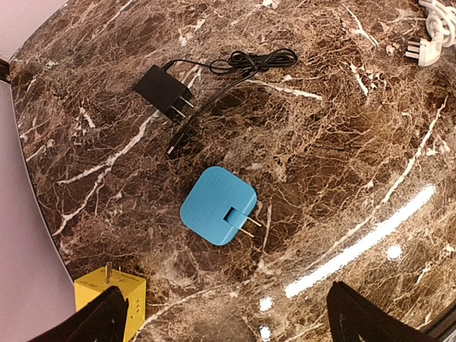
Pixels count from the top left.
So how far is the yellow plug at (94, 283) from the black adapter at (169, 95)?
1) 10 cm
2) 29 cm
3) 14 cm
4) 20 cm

4) 20 cm

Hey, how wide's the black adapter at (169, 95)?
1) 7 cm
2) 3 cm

2) 3 cm

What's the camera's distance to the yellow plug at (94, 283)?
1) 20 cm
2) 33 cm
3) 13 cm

1) 20 cm

